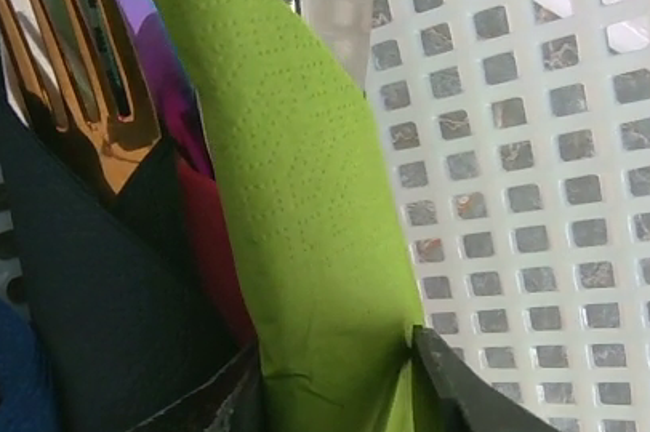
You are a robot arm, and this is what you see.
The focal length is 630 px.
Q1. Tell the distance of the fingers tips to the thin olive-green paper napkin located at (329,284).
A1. 0.031 meters, roughly.

